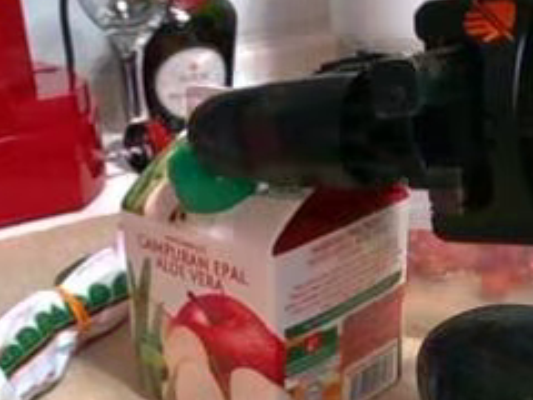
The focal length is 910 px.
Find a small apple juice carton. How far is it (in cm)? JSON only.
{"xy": [267, 292], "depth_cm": 26.0}
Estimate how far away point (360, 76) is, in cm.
21.4
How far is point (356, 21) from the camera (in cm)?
67.4
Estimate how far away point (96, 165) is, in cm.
57.0
